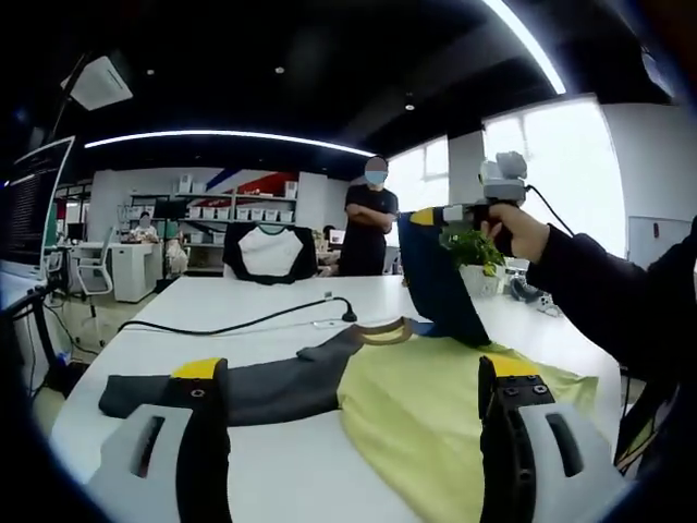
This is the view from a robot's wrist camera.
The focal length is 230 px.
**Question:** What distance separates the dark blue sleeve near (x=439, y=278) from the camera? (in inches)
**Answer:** 14.6 in

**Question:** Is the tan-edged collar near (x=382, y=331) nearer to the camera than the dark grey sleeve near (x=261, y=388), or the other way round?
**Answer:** The dark grey sleeve

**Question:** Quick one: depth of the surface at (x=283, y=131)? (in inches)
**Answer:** 132.4 in

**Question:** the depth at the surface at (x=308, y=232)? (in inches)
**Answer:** 46.6 in

